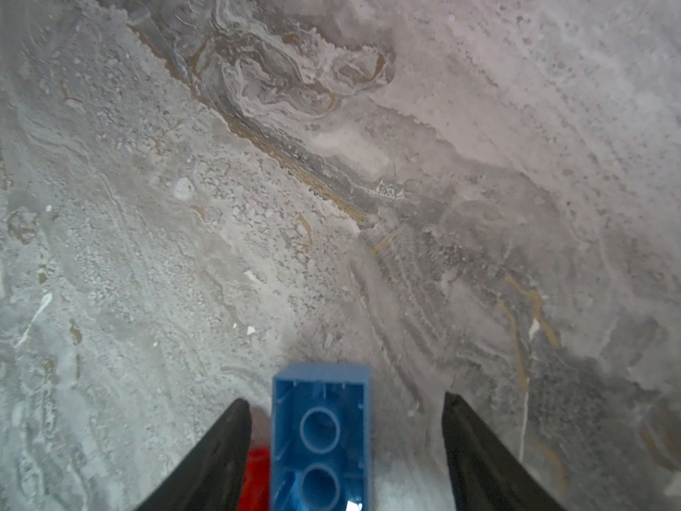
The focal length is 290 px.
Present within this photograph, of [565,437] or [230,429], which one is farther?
[565,437]

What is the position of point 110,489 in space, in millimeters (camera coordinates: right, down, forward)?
(-99, 95, 127)

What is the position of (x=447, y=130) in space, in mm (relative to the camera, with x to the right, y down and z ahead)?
(45, -49, 118)

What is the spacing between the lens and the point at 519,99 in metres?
0.114

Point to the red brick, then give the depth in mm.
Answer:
(256,478), 104 mm

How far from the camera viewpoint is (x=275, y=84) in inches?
5.24

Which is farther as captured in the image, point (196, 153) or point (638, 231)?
point (196, 153)

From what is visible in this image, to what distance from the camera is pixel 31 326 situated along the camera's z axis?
142 millimetres

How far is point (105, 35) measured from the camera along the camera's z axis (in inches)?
6.04

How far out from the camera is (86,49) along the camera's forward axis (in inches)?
6.09

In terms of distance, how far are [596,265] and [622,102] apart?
0.198 feet

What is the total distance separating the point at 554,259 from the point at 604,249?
1.7 cm

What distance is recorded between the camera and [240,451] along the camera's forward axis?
85mm

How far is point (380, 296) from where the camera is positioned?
0.379ft

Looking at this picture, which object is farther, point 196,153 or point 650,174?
point 196,153

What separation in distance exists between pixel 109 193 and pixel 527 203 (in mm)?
190

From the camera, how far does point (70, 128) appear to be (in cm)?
15.1

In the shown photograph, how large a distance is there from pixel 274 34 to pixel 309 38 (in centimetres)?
1.8
